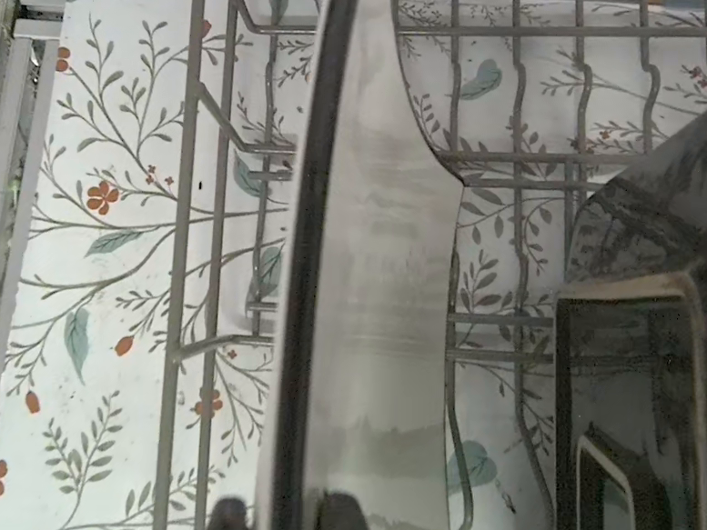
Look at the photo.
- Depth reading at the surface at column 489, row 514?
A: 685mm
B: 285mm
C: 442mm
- B
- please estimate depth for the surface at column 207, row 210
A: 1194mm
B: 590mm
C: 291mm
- C
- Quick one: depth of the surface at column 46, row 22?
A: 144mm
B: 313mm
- B
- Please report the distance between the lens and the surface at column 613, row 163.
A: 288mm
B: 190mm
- A
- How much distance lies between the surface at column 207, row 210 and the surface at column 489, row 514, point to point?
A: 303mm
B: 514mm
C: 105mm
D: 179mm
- D
